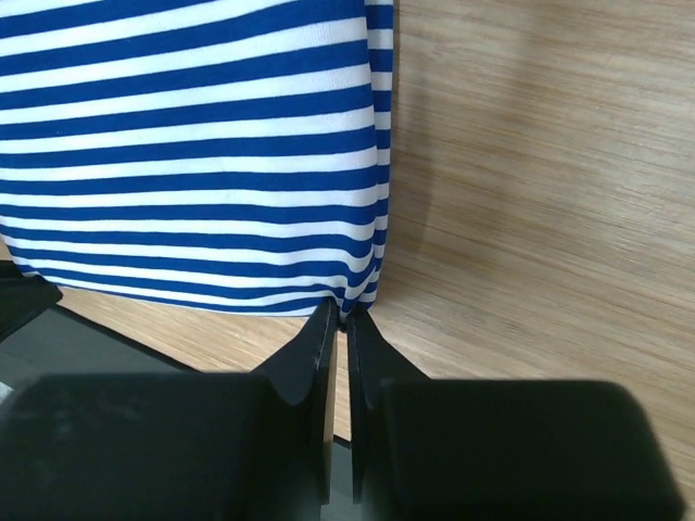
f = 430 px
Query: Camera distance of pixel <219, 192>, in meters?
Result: Approximately 0.132m.
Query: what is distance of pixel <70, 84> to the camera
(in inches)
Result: I'd say 5.2in.
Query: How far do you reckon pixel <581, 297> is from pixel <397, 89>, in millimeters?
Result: That's roughly 79mm.
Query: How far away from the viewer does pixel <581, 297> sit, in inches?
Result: Around 4.8in.
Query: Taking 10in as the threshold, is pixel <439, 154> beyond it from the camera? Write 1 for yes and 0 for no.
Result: 0
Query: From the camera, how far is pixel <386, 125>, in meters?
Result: Depth: 0.117m.
